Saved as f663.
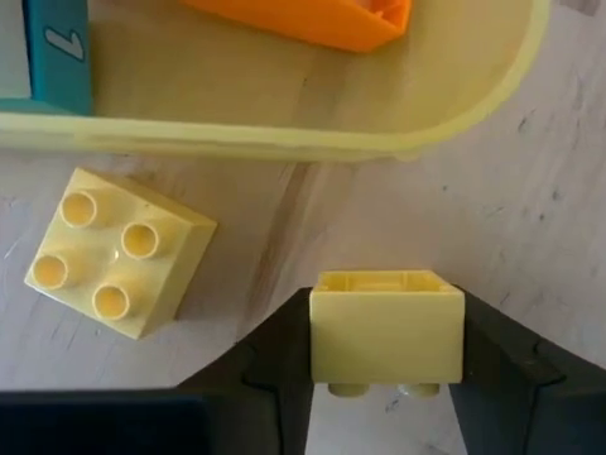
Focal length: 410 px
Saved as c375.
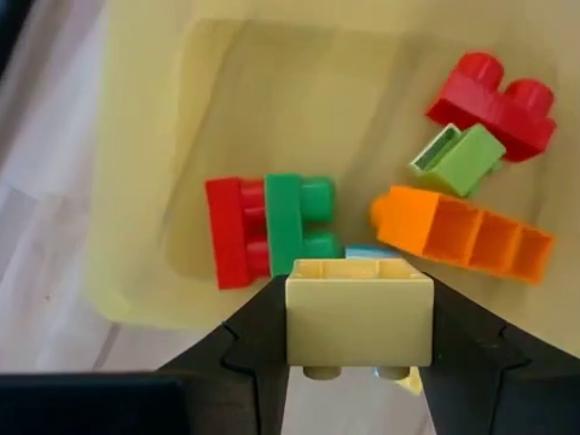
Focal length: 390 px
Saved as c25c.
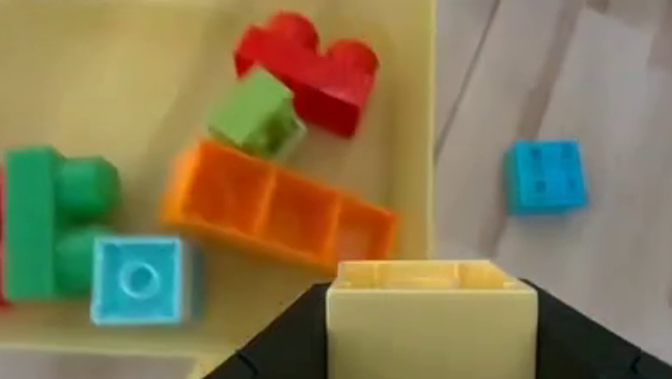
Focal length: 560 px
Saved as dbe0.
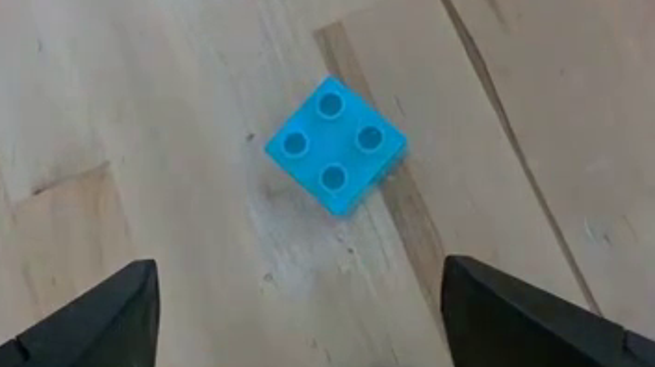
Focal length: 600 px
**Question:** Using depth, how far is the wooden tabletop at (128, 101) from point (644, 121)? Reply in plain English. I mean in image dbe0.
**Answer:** The distance of the wooden tabletop at (128, 101) from point (644, 121) is about 17.3 cm.

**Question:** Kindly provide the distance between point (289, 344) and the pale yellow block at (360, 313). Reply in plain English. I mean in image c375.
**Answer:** The segment joining point (289, 344) and the pale yellow block at (360, 313) has a length of 1.7 cm.

